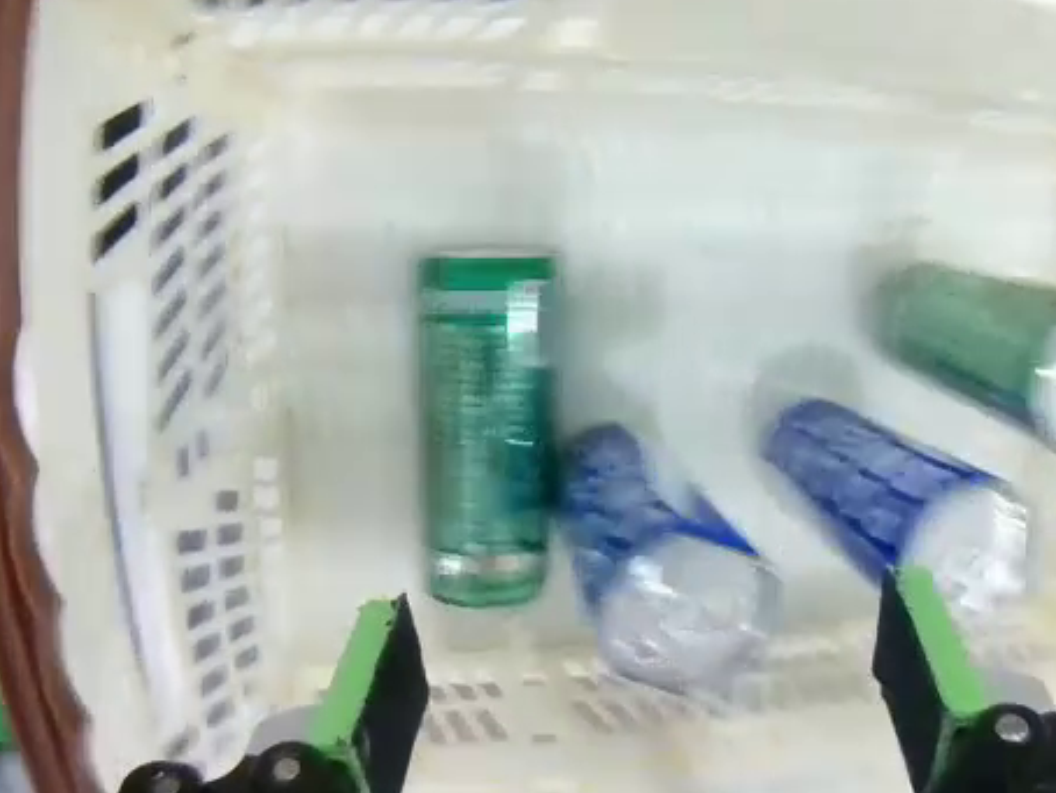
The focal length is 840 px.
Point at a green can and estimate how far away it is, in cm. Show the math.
Location: (487, 298)
Opposite edges: (487, 252), (487, 605)
Apparent size = 605 − 252 = 353 px
True size ≈ 12.9 cm
Distance = focal length × true size / apparent size = 840 × 12.9 / 353 = 30.7 cm
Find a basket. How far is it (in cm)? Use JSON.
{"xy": [243, 80], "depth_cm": 25.5}
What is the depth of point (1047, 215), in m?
0.35
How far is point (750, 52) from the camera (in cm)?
23.2
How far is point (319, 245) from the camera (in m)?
0.31
